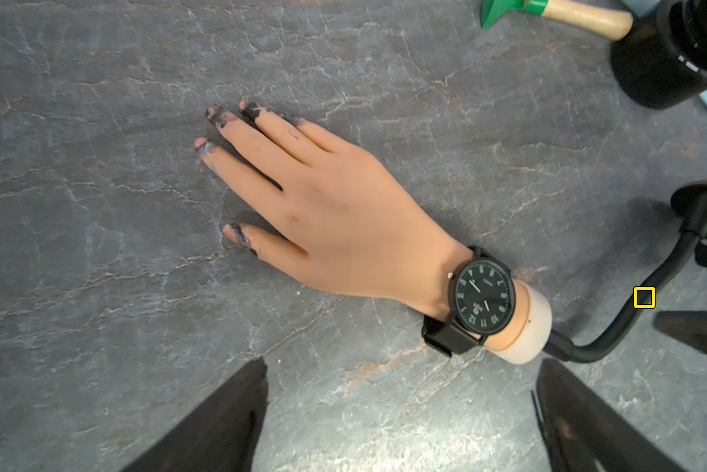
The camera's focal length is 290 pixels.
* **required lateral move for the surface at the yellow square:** Right
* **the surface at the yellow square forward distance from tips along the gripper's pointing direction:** 10.6 centimetres
